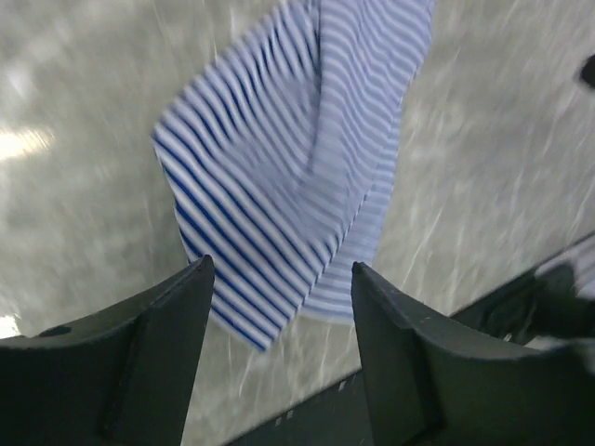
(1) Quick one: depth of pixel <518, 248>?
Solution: 43.9 cm
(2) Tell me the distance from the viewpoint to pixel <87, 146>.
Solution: 20.9 cm
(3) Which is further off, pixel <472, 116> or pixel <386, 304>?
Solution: pixel <472, 116>
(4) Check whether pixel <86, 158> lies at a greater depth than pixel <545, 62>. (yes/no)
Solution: no
